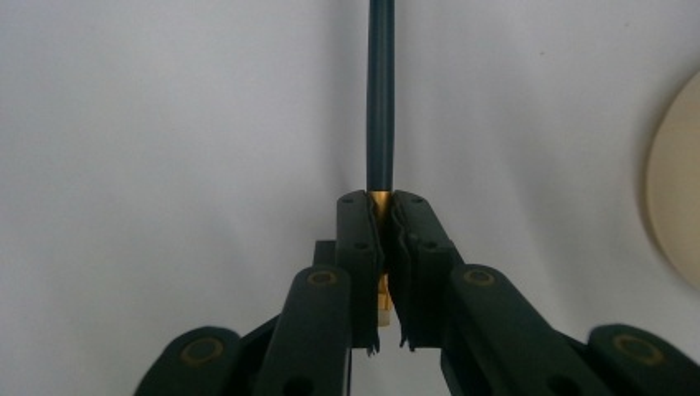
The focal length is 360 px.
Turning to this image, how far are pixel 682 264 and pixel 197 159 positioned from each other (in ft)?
0.573

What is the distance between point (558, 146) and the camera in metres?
0.132

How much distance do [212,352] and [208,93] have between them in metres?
0.092

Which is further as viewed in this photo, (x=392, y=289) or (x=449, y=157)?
(x=449, y=157)

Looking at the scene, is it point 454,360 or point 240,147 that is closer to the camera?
point 454,360

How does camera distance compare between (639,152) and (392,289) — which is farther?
(639,152)

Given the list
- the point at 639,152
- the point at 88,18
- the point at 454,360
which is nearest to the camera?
the point at 454,360

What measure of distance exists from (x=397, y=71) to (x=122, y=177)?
0.327ft

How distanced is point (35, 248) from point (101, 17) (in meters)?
0.079

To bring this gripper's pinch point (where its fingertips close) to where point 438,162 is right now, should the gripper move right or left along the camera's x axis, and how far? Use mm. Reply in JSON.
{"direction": "right", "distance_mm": 23}

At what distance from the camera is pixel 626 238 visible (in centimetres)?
13.9

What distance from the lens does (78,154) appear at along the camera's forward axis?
11.8cm

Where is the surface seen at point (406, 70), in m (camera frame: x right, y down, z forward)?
(0.020, -0.044, 0.125)

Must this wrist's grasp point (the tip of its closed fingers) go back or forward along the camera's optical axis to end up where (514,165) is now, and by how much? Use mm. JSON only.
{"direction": "forward", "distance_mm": 19}

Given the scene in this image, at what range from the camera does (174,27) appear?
0.381 ft

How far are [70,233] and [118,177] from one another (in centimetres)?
2.5

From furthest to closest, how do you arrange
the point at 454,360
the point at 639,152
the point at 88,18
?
the point at 639,152
the point at 88,18
the point at 454,360

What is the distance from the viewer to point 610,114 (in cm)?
13.3

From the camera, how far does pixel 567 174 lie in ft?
0.440

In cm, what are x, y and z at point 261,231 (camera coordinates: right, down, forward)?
(-3.1, 1.2, 12.6)

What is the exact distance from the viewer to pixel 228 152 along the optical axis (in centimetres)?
12.2

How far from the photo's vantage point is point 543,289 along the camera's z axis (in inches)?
5.43

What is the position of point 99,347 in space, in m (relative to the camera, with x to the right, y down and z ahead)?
(-0.087, 0.052, 0.125)

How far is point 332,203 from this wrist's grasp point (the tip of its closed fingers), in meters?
0.021

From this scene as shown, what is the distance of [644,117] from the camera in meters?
0.134

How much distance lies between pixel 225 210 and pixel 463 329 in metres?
0.090

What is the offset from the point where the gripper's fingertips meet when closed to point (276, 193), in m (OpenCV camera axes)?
(-0.034, -0.008, 0.012)
